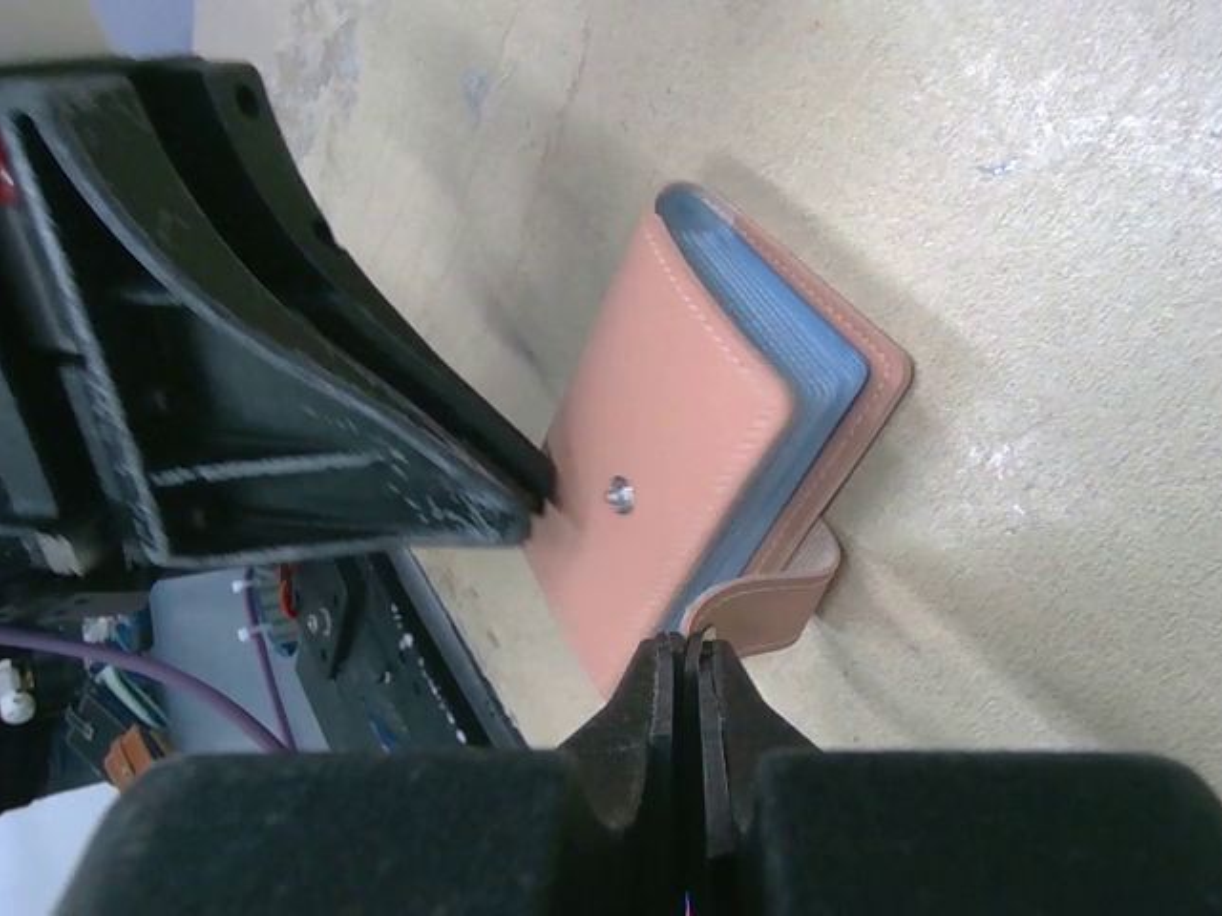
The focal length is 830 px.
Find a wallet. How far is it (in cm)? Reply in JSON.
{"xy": [737, 382], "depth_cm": 15.5}
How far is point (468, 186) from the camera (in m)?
0.278
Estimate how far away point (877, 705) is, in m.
0.179
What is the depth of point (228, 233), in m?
0.186
